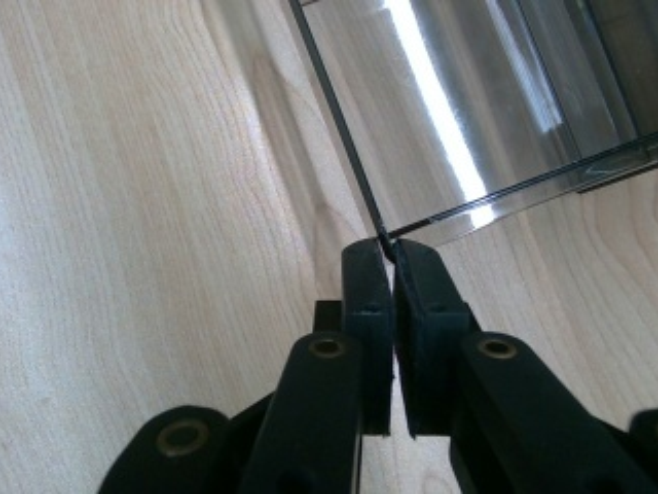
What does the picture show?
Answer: A black robot gripper is at the corner of a clear, dark-edged, box-like object on a light wood-grain surface.
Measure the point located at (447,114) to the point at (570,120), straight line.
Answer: It comes to 0.048 meters.
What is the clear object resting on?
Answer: The clear object is on a light wood-grain surface.
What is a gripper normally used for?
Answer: Grasping and holding objects
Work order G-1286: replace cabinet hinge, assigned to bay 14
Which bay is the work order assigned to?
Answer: Bay 14
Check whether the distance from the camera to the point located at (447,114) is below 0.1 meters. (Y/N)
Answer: N
